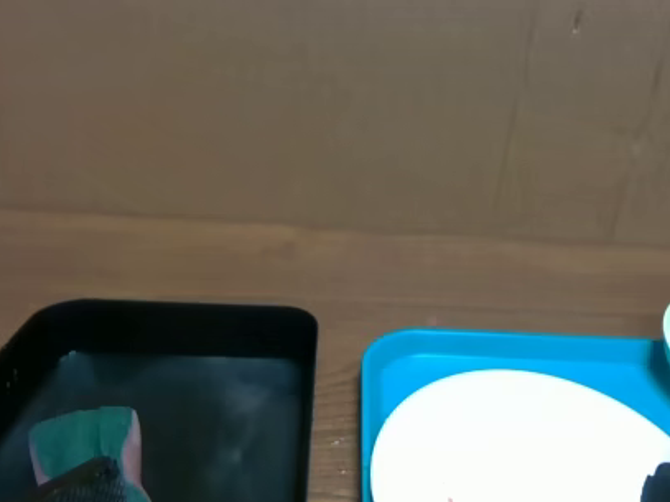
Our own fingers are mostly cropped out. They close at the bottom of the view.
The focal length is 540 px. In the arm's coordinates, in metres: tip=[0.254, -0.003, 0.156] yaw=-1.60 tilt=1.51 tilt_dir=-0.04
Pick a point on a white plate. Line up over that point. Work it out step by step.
White plate: pixel (517, 458)
Where the gripper would land: below the image
Error right in the image ≈ 0.094 m
Error up in the image ≈ 0.164 m
Image right, in the arm's axes = (cos(yaw), sin(yaw)) = (cos(-1.60), sin(-1.60)) = (-0.029, -1.000)
Image up, in the arm's axes = (-sin(yaw), cos(yaw)) = (1.000, -0.029)
Move = error right × image right + error up × image up = 0.094 × (-0.029, -1.000) + 0.164 × (1.000, -0.029) = (0.161, -0.099) m
Goal = tip + move = (0.254, -0.003) + (0.161, -0.099) = (0.415, -0.102) m
Length of the move = √(0.161² + (-0.099)²) = 0.189 m
Already lined up (within 0.02 m)? 0.189 ≥ 0.02, so no
